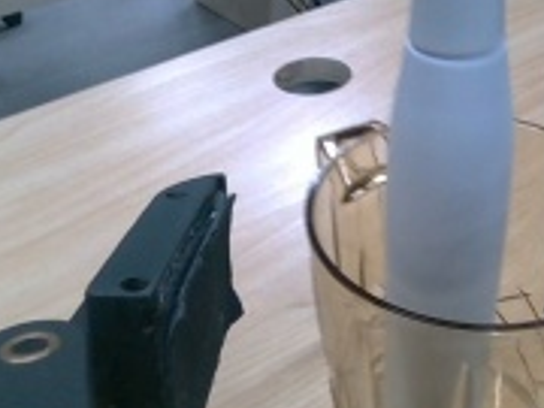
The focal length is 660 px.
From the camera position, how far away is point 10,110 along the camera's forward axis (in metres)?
1.560

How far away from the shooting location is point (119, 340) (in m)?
0.072

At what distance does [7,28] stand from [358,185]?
6.494ft

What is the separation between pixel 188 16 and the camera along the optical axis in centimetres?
189.9

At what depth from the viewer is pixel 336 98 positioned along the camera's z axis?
1.270 ft

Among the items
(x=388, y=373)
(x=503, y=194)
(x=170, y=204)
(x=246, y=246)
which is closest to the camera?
(x=170, y=204)

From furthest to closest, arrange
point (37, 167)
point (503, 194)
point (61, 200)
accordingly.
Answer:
1. point (37, 167)
2. point (61, 200)
3. point (503, 194)

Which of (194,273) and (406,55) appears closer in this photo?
(194,273)

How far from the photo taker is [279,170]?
337mm

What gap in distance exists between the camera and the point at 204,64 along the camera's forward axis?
438 mm

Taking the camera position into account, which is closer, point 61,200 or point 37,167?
point 61,200

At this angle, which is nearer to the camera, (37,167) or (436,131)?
(436,131)

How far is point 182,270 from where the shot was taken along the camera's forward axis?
3.18 inches

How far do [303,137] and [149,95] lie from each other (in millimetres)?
113

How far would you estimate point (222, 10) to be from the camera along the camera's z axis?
1.902m

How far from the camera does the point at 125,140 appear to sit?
375mm

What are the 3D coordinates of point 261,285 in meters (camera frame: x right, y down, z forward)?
(-0.004, 0.034, 0.276)

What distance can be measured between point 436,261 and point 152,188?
232 millimetres

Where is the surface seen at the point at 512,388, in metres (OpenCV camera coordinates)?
(0.051, 0.039, 0.137)

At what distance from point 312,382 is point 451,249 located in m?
0.128

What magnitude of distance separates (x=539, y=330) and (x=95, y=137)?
0.996ft

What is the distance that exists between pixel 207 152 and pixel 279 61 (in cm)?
10.6

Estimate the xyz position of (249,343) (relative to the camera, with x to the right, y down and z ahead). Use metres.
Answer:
(-0.008, 0.053, 0.253)
